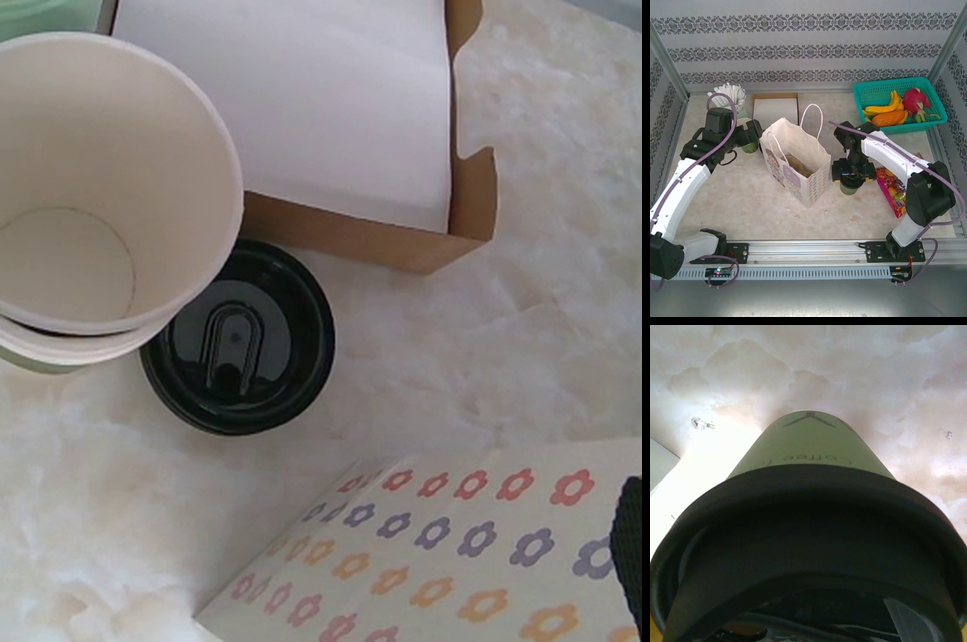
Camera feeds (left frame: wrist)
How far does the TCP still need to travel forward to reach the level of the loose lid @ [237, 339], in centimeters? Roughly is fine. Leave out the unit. 21
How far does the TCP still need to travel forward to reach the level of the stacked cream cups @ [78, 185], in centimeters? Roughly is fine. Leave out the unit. 18
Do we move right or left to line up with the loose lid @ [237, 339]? left
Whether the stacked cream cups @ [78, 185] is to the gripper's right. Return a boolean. False
